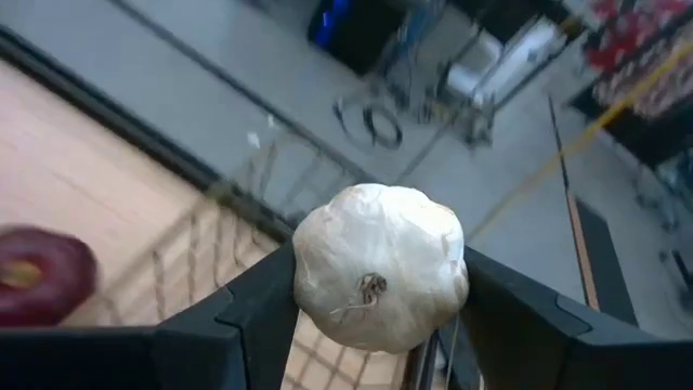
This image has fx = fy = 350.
Q: Let's figure out how wide the white garlic bulb seen at <381, 285> is. (Unit: millimeters) No need to be exact. Leave out the unit.
A: 42
Q: Report the depth value at the white garlic bulb seen at <381, 285>. (Unit: millimeters) No need to be exact. Leave out the unit.
A: 85
